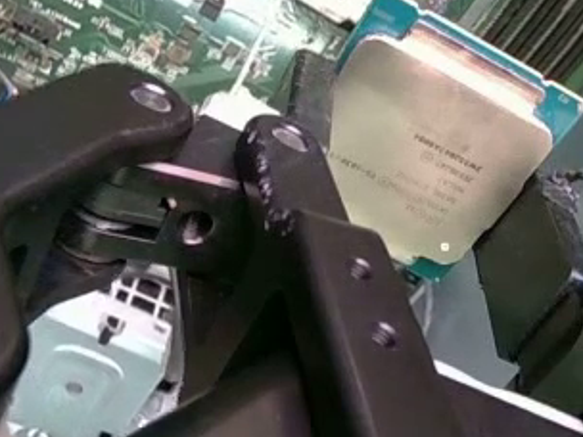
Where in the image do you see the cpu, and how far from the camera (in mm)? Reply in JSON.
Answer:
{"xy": [436, 148], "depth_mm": 143}

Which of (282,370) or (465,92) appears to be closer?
(282,370)

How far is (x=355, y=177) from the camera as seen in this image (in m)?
0.149

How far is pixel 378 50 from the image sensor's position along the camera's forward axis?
133 mm

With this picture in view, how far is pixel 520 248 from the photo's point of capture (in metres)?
0.140

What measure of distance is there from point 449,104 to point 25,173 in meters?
0.081

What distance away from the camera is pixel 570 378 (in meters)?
0.108

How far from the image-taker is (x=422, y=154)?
0.144 meters

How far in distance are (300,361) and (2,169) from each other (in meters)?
0.036

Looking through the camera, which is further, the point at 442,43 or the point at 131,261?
the point at 442,43

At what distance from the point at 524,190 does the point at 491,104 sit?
0.021 metres

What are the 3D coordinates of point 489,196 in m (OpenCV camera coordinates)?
(0.040, -0.004, 0.148)

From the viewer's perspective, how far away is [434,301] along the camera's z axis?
0.327m

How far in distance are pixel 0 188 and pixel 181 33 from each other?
21.7 centimetres

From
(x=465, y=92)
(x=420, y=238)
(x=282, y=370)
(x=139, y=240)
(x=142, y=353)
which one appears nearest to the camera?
(x=282, y=370)

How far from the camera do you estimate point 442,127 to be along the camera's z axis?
14.0 cm

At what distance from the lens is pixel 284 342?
88 millimetres

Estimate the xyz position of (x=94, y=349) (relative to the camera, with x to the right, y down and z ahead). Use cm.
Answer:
(-6.6, 4.5, 26.9)
